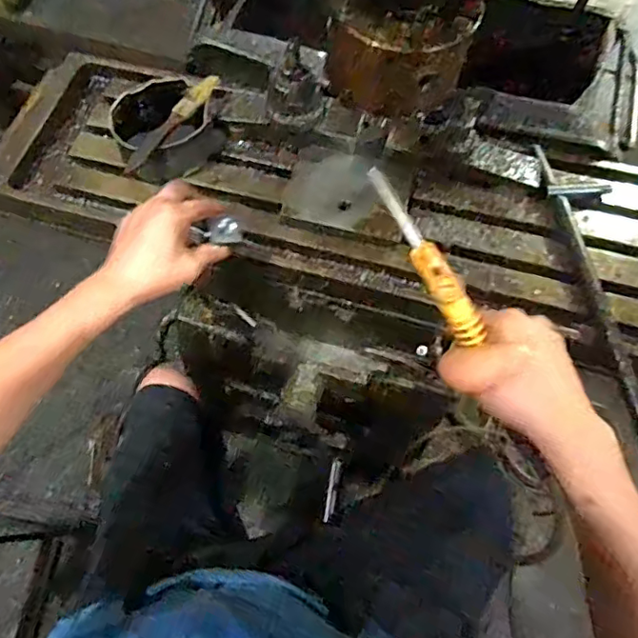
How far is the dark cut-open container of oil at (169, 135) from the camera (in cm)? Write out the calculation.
Opposite edges: (110, 130), (225, 130)
True span across the line of sight ≈ 13.2 cm
Span in the image = 225 - 110 = 115 px
Focal length ≈ 550 px
Distance = focal length × true span / span in the image = 550 × 13.2 / 115 = 63.1 cm
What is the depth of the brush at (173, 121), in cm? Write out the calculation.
Opposite edges: (124, 170), (219, 78)
True span across the line of sight ≈ 14.2 cm
Span in the image = √((219 - 124)² + (170 - 78)²) = 132 px
Distance = focal length × true span / span in the image = 550 × 14.2 / 132 = 59.2 cm
